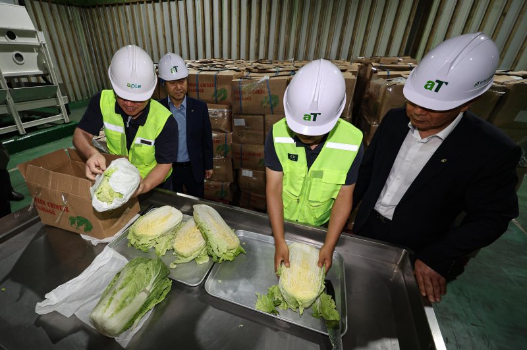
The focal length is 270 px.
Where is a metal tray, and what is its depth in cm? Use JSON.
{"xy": [264, 276], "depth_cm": 93.4}
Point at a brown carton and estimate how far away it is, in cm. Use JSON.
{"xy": [70, 197], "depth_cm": 94.9}
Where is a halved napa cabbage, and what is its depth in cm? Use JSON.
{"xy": [300, 286], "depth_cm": 83.4}
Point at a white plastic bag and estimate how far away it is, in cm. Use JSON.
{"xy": [116, 184], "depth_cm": 90.7}
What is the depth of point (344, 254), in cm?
100.8
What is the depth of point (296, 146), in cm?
109.7
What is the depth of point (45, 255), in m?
0.955
